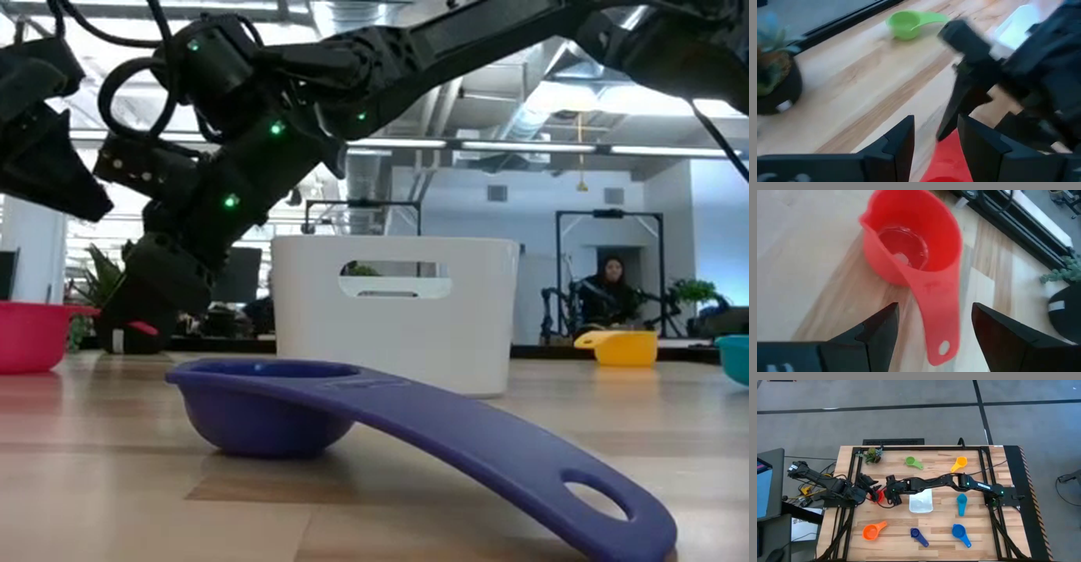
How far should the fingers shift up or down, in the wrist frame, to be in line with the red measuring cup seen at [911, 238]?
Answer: Estimate: 3.9 cm up.
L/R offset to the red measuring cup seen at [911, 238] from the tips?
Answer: 1.9 cm left, roughly.
